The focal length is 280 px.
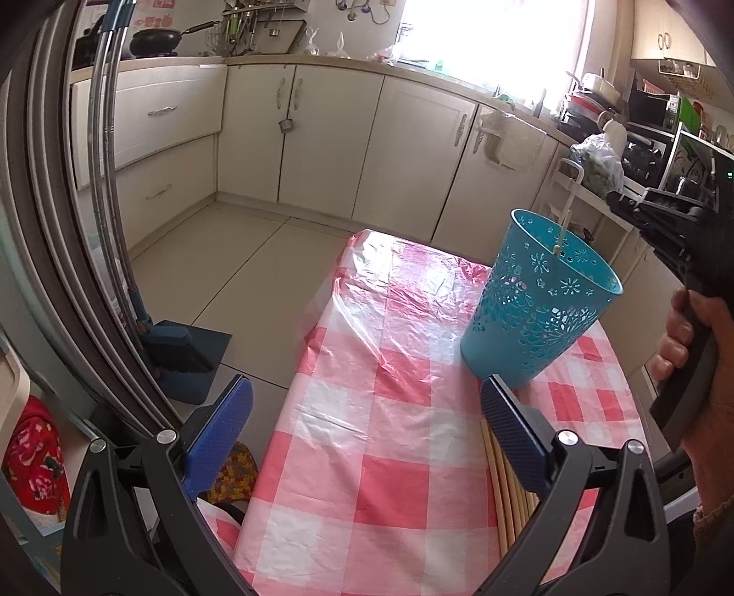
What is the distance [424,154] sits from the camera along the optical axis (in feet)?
3.282

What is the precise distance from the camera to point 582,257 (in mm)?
243

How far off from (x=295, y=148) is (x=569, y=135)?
4.641 feet

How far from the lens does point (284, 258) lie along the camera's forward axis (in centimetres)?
107.1

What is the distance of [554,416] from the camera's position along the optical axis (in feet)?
0.822

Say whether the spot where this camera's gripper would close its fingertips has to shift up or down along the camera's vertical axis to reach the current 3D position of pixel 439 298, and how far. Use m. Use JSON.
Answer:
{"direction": "up", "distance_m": 0.034}

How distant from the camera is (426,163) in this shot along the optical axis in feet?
3.354

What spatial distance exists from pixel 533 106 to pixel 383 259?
1545 millimetres

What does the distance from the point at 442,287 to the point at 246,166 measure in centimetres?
118.4

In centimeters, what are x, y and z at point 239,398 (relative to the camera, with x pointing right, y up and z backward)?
(-4.9, -3.9, -9.7)

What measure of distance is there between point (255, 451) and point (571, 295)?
2.135 ft

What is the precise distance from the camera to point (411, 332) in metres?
0.307

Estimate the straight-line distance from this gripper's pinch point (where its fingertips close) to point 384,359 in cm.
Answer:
14.2

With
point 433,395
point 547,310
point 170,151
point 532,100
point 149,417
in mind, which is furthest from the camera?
point 532,100

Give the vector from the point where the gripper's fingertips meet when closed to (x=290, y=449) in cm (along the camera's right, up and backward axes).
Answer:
(-5.4, -7.6, -5.1)

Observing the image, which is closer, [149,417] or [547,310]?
[547,310]

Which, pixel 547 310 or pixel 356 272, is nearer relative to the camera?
pixel 547 310

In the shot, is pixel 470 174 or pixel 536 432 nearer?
pixel 536 432

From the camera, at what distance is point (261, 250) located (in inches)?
42.62

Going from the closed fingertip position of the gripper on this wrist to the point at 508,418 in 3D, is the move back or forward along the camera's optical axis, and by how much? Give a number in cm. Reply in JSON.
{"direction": "back", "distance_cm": 4.6}

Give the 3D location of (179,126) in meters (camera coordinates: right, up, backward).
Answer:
(-0.721, 0.664, -0.767)

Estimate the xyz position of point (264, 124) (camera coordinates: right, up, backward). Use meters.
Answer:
(-0.435, 0.755, -1.008)

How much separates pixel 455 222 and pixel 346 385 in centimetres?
108.0

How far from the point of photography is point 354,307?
31.1 cm

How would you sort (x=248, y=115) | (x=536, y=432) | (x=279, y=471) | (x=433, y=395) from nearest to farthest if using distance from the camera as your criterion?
1. (x=536, y=432)
2. (x=279, y=471)
3. (x=433, y=395)
4. (x=248, y=115)

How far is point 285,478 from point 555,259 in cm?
25.0

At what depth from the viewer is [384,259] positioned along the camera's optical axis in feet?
1.298
